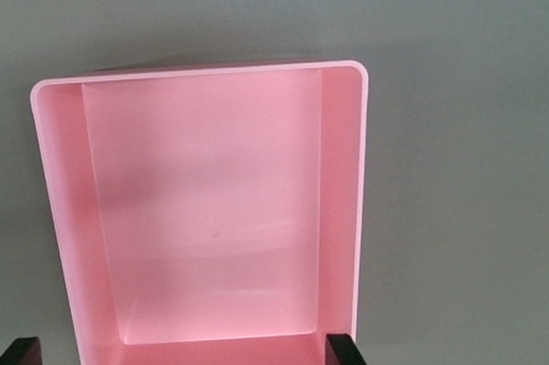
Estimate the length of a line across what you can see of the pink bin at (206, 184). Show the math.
Physical size ≈ 24.1 cm
Opposite edges: (60, 252), (359, 233)
Size in pixels = √((359 - 60)² + (252 - 233)²) = 300 px
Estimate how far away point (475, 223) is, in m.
0.488
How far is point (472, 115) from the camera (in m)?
0.450
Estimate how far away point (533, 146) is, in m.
0.461
